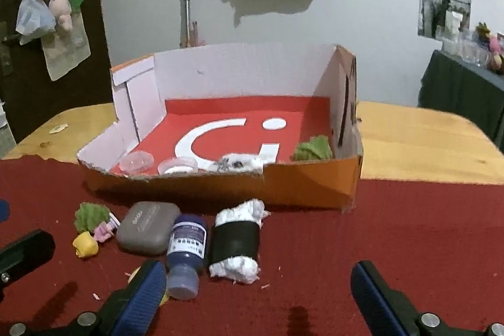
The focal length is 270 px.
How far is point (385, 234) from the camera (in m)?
0.194
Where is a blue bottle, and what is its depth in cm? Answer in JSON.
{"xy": [187, 246], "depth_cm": 16.7}
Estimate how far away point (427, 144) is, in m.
0.315
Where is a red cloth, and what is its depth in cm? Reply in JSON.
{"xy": [434, 253], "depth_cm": 17.3}
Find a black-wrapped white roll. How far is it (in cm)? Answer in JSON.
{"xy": [238, 241], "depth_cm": 17.6}
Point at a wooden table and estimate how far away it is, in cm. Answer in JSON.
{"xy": [412, 130], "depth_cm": 34.8}
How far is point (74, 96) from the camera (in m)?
1.177
